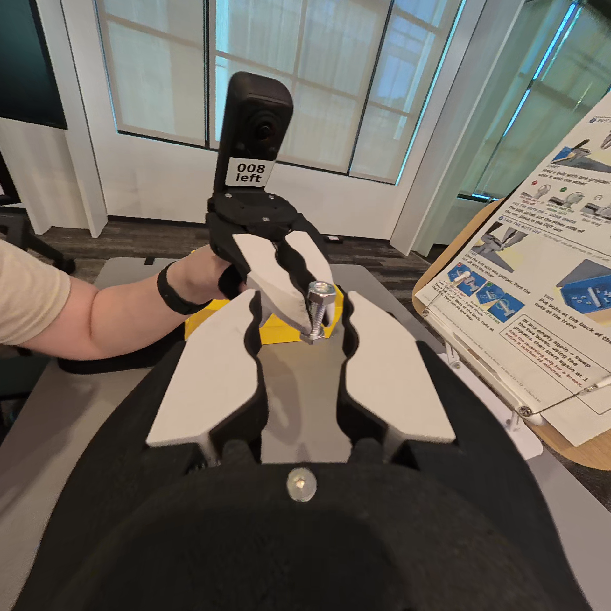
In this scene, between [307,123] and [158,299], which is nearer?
[158,299]

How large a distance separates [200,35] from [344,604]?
9.990ft

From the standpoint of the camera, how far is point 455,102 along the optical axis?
8.923ft

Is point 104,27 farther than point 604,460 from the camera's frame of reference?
Yes

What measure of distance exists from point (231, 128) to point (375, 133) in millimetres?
3332

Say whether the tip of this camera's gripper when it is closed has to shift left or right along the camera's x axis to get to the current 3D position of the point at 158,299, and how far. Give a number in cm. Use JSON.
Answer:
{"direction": "left", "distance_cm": 18.2}

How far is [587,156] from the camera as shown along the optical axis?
33.7 cm

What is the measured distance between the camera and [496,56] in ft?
7.701

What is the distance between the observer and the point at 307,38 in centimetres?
223.1

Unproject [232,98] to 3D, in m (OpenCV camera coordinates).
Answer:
(-0.047, -0.135, 0.167)

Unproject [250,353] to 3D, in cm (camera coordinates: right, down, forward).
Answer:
(-2.0, 1.7, 9.2)

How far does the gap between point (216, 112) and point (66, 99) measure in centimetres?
105.6

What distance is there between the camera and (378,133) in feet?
9.422

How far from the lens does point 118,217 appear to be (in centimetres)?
249.5

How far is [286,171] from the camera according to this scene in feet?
8.942

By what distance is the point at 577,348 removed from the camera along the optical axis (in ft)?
0.975

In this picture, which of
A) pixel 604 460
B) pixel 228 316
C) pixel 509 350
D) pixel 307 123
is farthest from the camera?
pixel 307 123

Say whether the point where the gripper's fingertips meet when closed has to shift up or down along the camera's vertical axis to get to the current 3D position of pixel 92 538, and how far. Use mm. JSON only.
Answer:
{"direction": "down", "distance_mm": 48}

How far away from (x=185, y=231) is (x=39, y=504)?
2698mm

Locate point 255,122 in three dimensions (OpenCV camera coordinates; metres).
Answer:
(-0.035, -0.127, 0.179)

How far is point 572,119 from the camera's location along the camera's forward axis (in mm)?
3595

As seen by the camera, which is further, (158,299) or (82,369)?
(82,369)

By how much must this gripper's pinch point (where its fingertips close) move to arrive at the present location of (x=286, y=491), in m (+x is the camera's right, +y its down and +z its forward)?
(-0.002, 0.042, -0.096)

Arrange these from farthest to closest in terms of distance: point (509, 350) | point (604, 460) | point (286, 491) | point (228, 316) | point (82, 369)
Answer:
point (82, 369)
point (509, 350)
point (604, 460)
point (228, 316)
point (286, 491)

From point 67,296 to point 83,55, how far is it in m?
2.677

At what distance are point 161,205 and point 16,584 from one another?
9.408 feet

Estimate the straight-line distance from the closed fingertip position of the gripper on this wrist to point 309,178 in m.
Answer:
3.040
